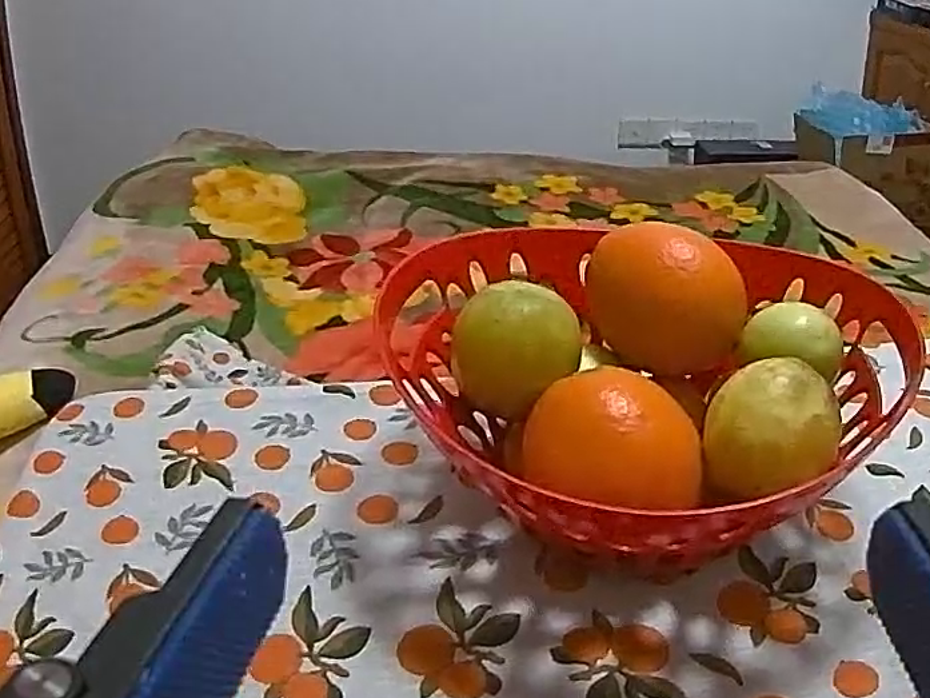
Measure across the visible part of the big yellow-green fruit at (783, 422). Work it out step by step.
Actual size ≈ 5.8 cm
Endpoints: (703, 439), (838, 412)
Apparent size = √((838 − 703)² + (439 − 412)²) = 138 px
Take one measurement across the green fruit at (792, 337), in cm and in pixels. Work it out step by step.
Actual size ≈ 4.8 cm
Endpoints: (745, 327), (843, 348)
Apparent size = √((843 − 745)² + (348 − 327)²) = 100 px
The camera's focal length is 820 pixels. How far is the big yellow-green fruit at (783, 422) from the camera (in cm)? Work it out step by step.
Distance = focal length × actual size ÷ apparent size = 820 × 5.8 ÷ 138 = 34.5 cm
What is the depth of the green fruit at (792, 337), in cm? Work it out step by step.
Distance = focal length × actual size ÷ apparent size = 820 × 4.8 ÷ 100 = 39.4 cm
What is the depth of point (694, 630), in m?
0.328
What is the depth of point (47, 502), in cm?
35.9
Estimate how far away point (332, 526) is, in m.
0.372
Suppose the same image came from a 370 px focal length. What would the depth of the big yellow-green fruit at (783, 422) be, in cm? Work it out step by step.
Distance = focal length × actual size ÷ apparent size = 370 × 5.8 ÷ 138 = 15.6 cm
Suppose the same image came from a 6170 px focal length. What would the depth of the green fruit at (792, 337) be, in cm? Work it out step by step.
Distance = focal length × actual size ÷ apparent size = 6170 × 4.8 ÷ 100 = 296.2 cm
